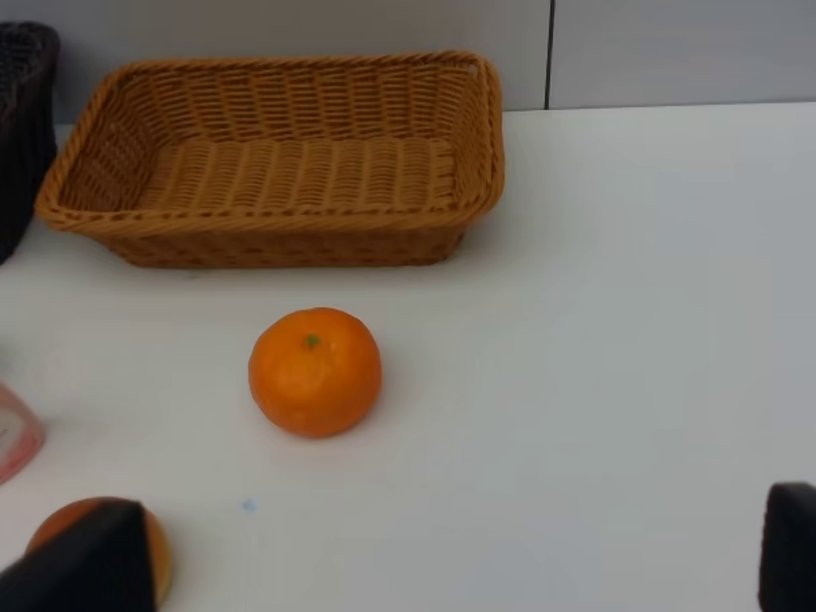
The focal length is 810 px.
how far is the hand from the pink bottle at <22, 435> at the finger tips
I'd put it at 0.410 meters.

